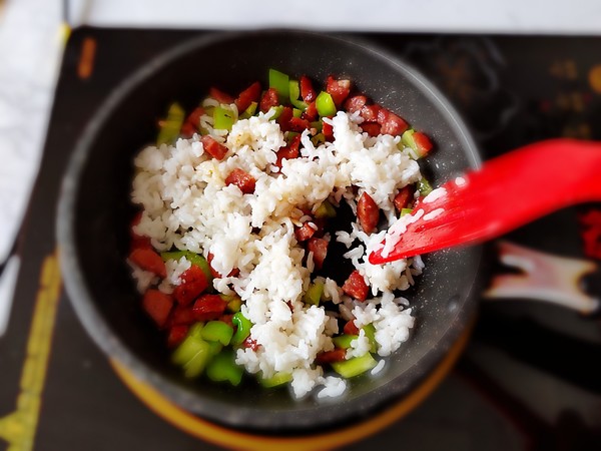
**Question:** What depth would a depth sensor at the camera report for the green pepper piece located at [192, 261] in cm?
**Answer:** 53.9 cm, roughly.

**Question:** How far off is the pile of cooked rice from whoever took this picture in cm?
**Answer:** The depth is 53.8 cm.

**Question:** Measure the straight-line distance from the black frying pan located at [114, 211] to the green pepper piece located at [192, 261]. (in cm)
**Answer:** They're about 5.6 cm apart.

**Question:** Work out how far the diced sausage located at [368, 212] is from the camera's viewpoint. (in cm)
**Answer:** 55.2 cm, roughly.

